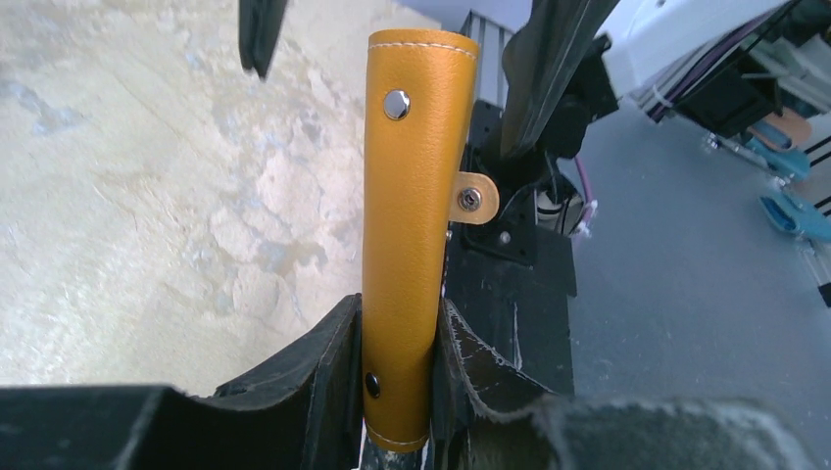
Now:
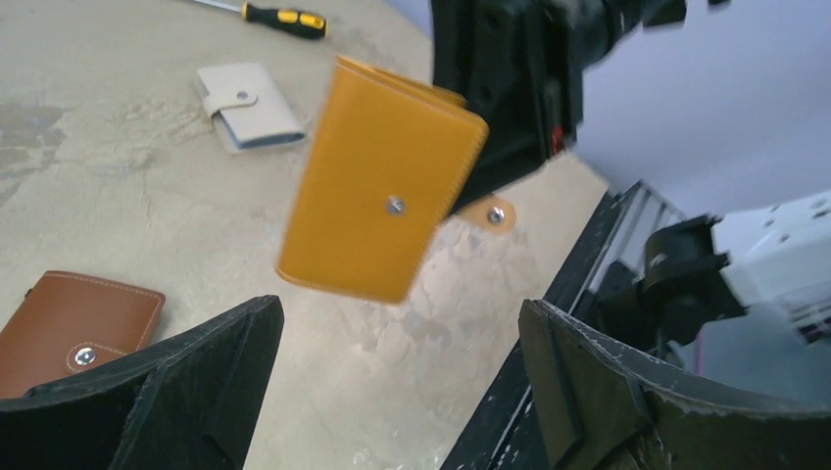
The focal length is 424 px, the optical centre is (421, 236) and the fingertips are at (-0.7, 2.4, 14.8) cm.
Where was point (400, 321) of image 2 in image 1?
[253, 261]
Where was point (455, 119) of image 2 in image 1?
out of view
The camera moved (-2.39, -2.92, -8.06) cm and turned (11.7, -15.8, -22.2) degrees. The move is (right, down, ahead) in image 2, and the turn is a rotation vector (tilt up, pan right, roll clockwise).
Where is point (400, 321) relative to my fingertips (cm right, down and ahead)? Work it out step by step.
In image 1: (253, 261)
Lens distortion: small
Without the rotation = (253, 261) rotated by (-11.7, 15.8, 22.2) degrees = (360, 302)
Parallax in x = 360 - 400 = -40 px
Pixels from centre = 360 - 421 = -61 px
Depth = (focal length × move right - pixels from centre × move ahead) / parallax = (424 × (-2.39) - (-61) × (-8.06)) / (-40) = (-1013.36 - 491.66) / (-40) = -1505.02 / (-40) = 37.6 cm
Right of the camera = (x - centre x) × depth / focal length = (400 - 421) × 37.6 / 424 = -1.9 cm
Down from the camera = (y - centre y) × depth / focal length = (321 - 236) × 37.6 / 424 = 7.5 cm
Offset = (right, down, depth) - fingertips = (-1.9, 7.5, 37.6) - (-0.7, 2.4, 14.8) = (-1.2, 5.1, 22.8) cm
Between the fingers? no
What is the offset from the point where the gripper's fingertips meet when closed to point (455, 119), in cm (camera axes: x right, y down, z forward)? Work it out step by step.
In image 1: out of view, so can't triangulate
Depth by eye ≈ 17.9 cm
Right of the camera = (x - centre x) × depth / focal length = (455 - 421) × 17.9 / 424 = 1.4 cm
Down from the camera = (y - centre y) × depth / focal length = (119 - 236) × 17.9 / 424 = -4.9 cm
Offset = (right, down, depth) - fingertips = (1.4, -4.9, 17.9) - (-0.7, 2.4, 14.8) = (2.1, -7.3, 3.1) cm
Between the fingers? no
